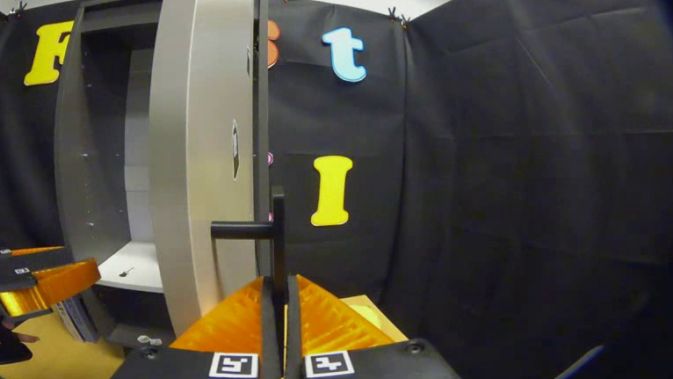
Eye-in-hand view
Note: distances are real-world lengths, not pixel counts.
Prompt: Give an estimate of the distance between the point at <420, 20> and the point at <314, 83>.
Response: It comes to 730 mm.

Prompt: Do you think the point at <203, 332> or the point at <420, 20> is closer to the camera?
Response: The point at <203, 332> is the nearer one.

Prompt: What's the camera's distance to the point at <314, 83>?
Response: 1113 mm from the camera.

